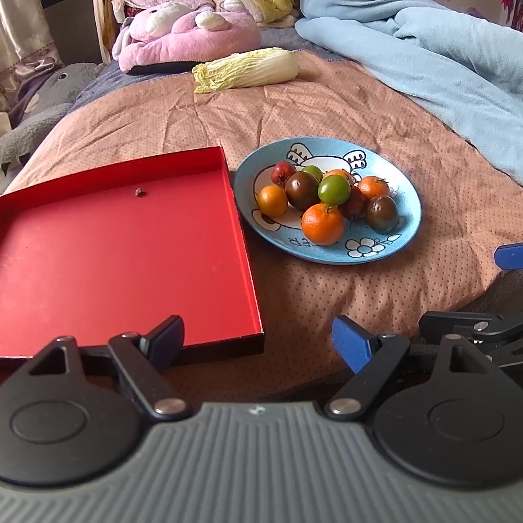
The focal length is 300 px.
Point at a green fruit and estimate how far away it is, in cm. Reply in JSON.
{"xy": [333, 190], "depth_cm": 27.3}
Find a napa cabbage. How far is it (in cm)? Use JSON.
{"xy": [246, 72], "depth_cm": 50.0}
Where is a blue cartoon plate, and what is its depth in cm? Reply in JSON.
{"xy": [408, 225], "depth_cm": 27.7}
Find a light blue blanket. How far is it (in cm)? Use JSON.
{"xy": [475, 80], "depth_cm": 39.0}
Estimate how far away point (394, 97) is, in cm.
50.2
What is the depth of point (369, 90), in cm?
51.8
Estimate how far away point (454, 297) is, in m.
0.234
